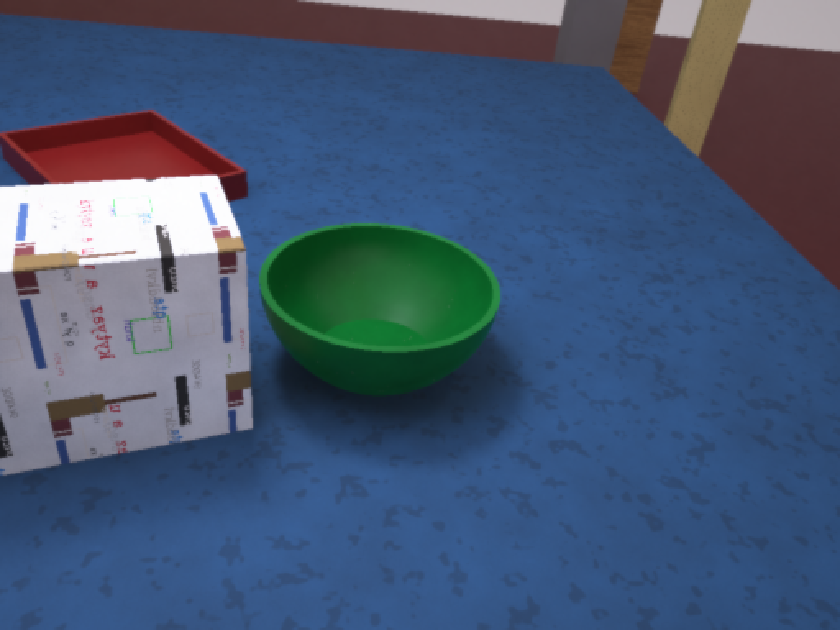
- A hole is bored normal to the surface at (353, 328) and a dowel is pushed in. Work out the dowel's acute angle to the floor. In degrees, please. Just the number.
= 89
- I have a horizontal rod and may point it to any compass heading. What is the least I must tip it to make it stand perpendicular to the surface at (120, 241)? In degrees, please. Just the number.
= 90
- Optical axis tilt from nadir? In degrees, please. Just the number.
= 56
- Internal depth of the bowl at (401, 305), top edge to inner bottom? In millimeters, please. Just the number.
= 58
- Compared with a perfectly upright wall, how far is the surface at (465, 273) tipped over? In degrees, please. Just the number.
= 12
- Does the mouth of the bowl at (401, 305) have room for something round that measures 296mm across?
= no
